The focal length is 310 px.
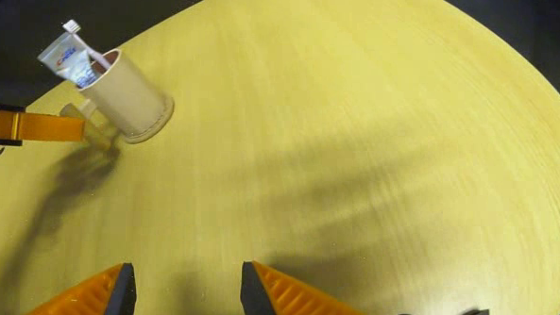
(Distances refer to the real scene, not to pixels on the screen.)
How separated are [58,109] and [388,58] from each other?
2.028ft

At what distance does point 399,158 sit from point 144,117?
288 mm

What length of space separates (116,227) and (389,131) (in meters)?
0.274

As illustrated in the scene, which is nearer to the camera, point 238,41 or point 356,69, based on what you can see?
point 356,69

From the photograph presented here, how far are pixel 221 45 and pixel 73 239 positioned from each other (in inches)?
14.25

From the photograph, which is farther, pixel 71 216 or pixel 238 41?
pixel 238 41

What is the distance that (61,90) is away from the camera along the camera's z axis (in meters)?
0.564

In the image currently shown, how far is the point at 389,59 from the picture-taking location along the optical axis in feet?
0.905

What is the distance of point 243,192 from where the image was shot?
248 mm

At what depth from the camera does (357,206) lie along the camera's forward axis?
0.208 metres

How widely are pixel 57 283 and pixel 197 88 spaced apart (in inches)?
12.75

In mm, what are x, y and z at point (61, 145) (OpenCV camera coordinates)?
(-370, -19, 422)

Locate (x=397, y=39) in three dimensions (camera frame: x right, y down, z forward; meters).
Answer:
(0.137, -0.134, 0.288)

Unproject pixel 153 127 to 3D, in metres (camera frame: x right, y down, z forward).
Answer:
(-0.151, -0.041, 0.339)

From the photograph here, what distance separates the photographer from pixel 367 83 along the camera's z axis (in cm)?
27.0

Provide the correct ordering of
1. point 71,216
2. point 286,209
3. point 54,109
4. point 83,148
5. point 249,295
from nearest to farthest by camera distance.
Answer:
point 249,295, point 286,209, point 71,216, point 83,148, point 54,109

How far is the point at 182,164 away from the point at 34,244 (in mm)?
258

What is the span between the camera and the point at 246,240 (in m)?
0.220

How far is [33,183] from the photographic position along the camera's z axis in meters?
0.387

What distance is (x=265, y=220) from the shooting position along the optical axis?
226 mm

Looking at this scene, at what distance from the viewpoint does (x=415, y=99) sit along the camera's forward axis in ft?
0.786

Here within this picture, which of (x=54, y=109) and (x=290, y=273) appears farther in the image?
(x=54, y=109)

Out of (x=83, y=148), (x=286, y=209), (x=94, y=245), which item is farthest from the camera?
(x=83, y=148)
